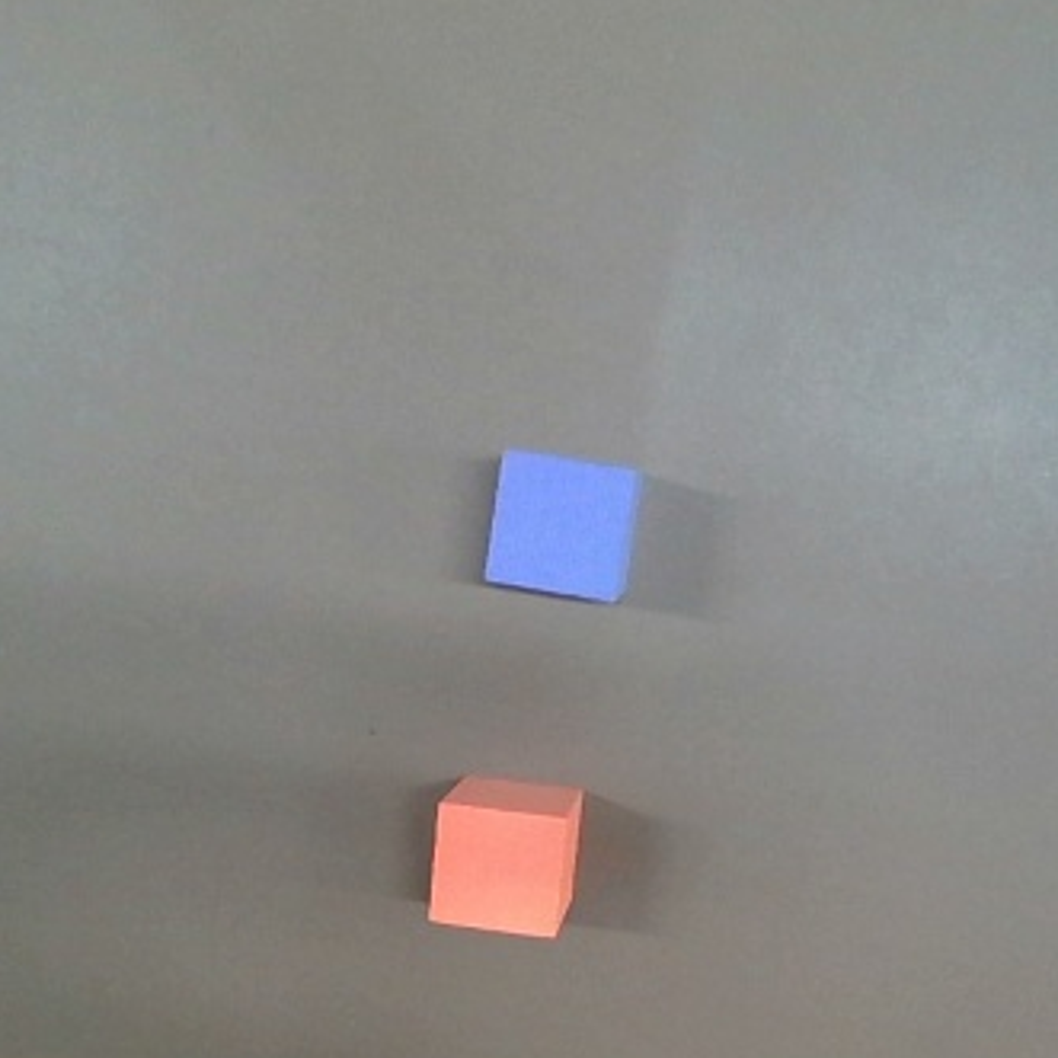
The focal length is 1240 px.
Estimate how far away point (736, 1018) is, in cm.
66.2
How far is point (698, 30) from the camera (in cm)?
57.6
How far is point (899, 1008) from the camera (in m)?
0.66
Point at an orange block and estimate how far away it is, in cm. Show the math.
Position in the image: (503, 829)
Endpoints: (437, 849), (574, 863)
Span in the image = sqrt((574 - 437)^2 + (863 - 849)^2) = 138 px
Physical span: about 6.6 cm
Distance from the camera = focal length * physical span / span in the image = 1240 * 6.6 / 138 = 59.3 cm
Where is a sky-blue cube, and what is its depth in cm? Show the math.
Position in the image: (567, 516)
Endpoints: (493, 515), (632, 536)
Span in the image = sqrt((632 - 493)^2 + (536 - 515)^2) = 141 px
Physical span: about 6.4 cm
Distance from the camera = focal length * physical span / span in the image = 1240 * 6.4 / 141 = 56.3 cm
